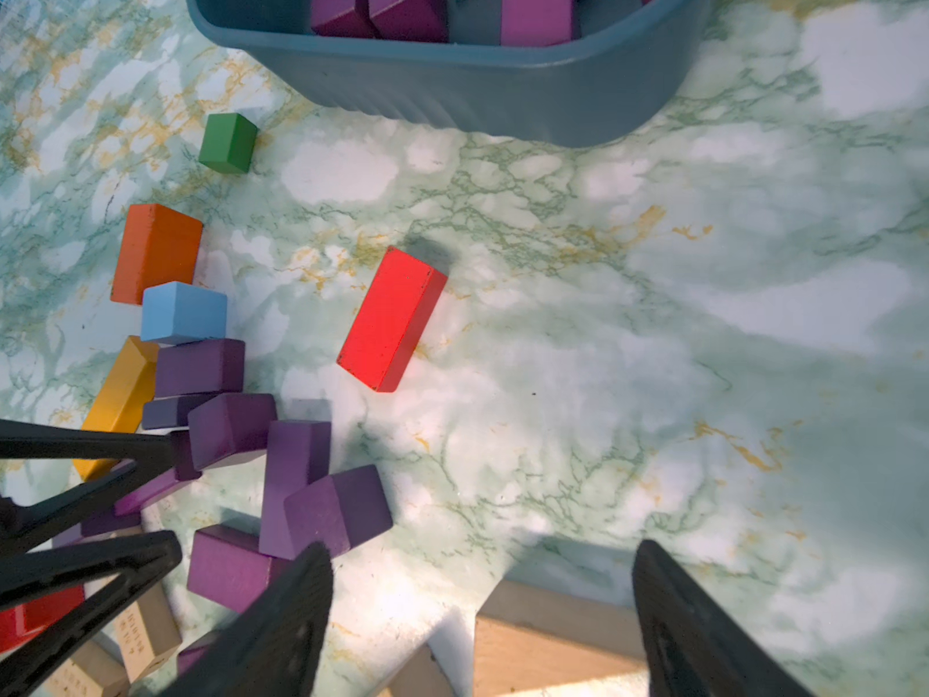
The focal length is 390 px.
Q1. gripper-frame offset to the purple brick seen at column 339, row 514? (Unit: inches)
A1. 2.2 to the left, then 1.7 down, then 2.0 forward

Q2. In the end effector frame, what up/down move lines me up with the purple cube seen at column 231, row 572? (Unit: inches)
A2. 3.8 down

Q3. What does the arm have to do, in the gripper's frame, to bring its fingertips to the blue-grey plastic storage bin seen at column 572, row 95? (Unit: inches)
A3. 1.3 to the right, then 3.9 up, then 3.4 forward

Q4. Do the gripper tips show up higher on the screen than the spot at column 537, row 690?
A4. yes

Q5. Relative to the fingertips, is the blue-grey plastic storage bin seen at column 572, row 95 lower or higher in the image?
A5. higher

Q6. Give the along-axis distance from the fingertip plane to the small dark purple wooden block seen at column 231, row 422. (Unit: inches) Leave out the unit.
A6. 3.6

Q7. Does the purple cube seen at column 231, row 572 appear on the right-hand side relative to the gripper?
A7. no

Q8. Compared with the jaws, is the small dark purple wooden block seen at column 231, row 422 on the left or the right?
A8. left

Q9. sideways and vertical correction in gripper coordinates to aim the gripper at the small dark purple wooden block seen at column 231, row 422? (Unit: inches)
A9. 4.7 to the left, then 1.2 down

